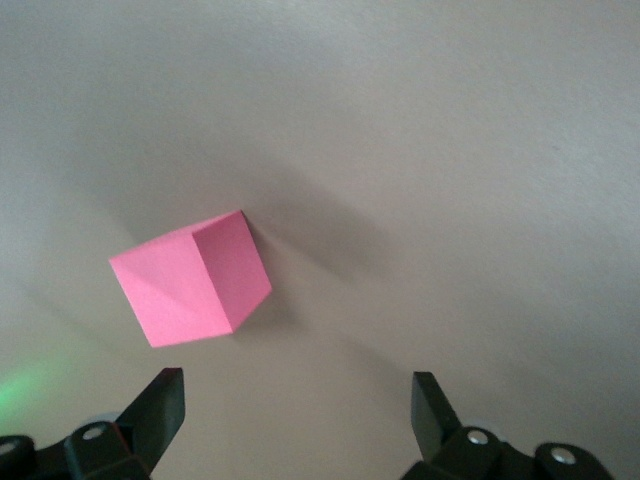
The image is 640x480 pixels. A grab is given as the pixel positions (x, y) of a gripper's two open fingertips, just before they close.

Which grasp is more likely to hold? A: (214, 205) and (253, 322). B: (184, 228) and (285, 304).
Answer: A

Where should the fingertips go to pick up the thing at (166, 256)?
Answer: [[144, 231], [252, 322]]

